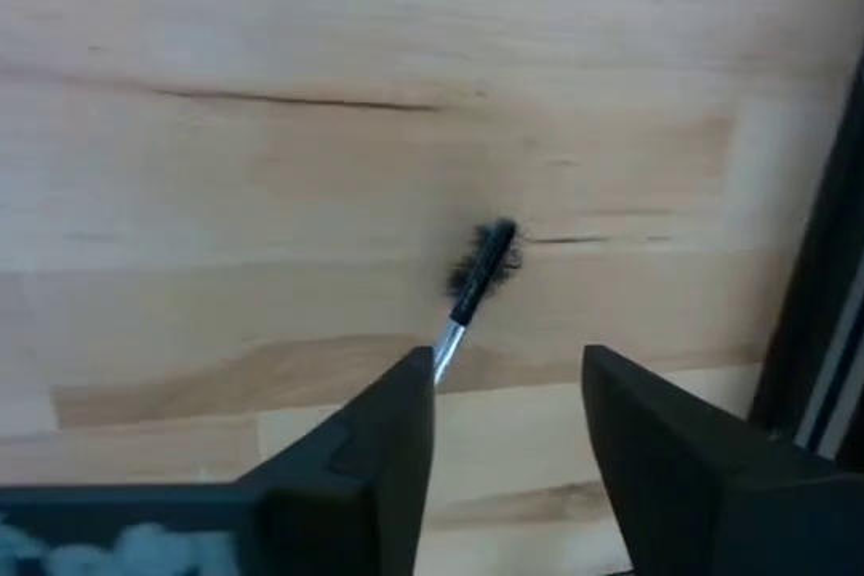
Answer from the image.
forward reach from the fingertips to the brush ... 4 cm
